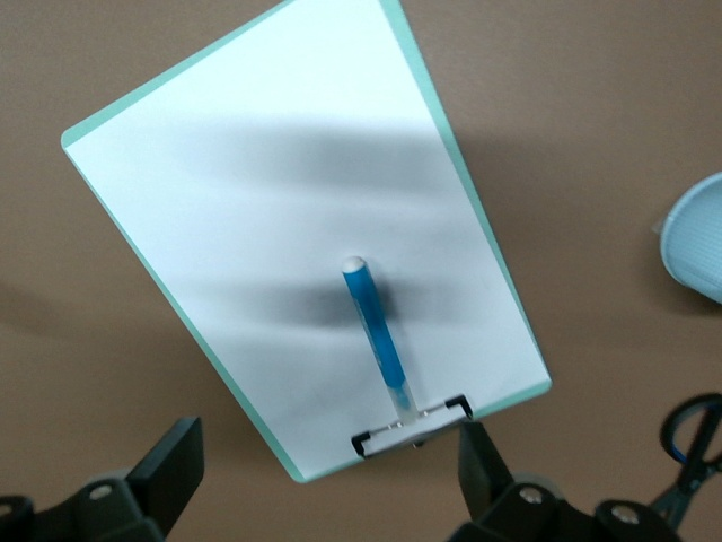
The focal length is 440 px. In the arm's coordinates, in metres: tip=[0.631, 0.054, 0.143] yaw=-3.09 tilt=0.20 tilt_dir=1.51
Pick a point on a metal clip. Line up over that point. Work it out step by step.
Metal clip: at (412, 427)
Spot straight below the gripper: (349, 298)
Error right in the picture ≈ 0.045 m
Error up in the picture ≈ -0.111 m
Picture right, in the arm's axes = (cos(yaw), sin(yaw)) = (cos(-3.09), sin(-3.09)) = (-0.999, -0.052)
Picture up, in the arm's axes = (-sin(yaw), cos(yaw)) = (0.052, -0.999)
Move = error right * picture right + error up * picture up = 0.045 * (-0.999, -0.052) + (-0.111) * (0.052, -0.999) = (-0.051, 0.109) m
Goal = tip + move = (0.631, 0.054) + (-0.051, 0.109) = (0.580, 0.163) m
Distance to move = sqrt((-0.051)^2 + 0.109^2) = 0.120 m
Lined up before moving (within 0.02 m)? 0.120 >= 0.02, so no
